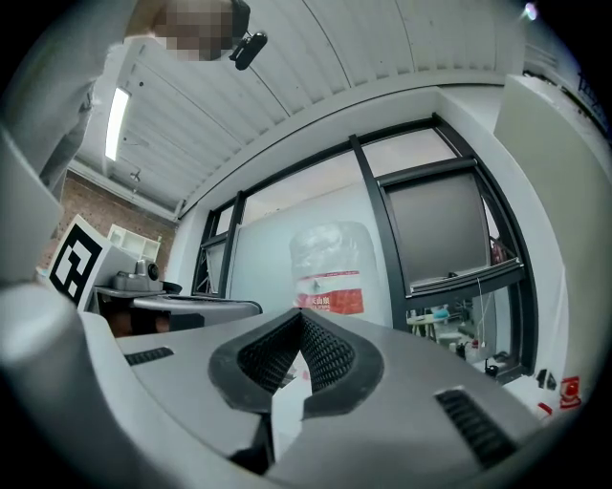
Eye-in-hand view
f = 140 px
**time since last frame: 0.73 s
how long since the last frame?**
0.73 s

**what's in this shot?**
A fisheye wrist view of a grey gripper with dark textured pads, with a clear container with a red and white label behind it, dark-framed windows, a black-and-white marker on the left and a white ribbed ceiling.

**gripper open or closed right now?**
Closed, the tips meet.

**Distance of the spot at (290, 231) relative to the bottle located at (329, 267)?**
106 cm

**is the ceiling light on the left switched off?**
No, it's lit.

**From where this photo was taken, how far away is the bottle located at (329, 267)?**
34 cm

